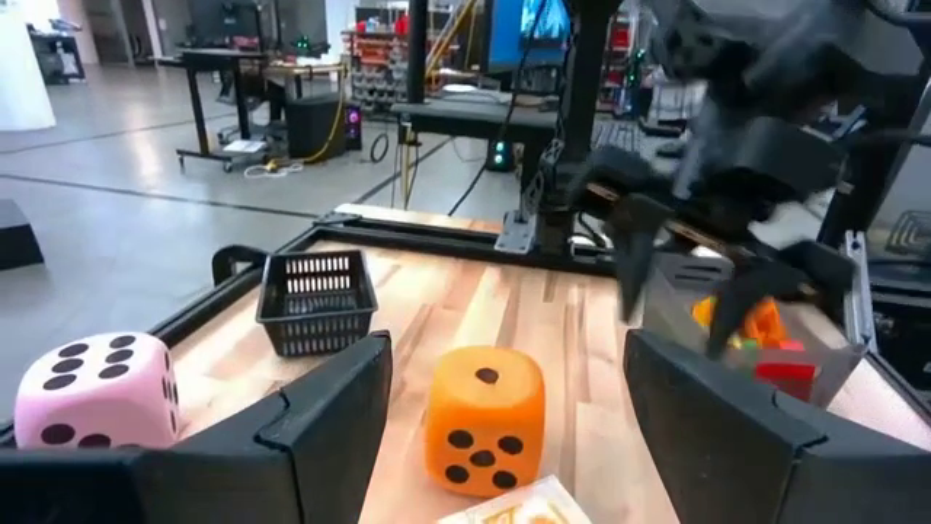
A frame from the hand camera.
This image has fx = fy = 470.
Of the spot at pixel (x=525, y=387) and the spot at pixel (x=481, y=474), the spot at pixel (x=481, y=474) is lower.
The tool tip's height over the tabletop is 23.7 centimeters.
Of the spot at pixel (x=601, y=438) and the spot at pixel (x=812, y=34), the spot at pixel (x=601, y=438) is lower.
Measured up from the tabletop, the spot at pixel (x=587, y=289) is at 0.0 centimeters.
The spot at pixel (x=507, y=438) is 6.5 centimeters above the tabletop.
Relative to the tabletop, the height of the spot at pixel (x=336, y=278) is 1.6 centimeters.
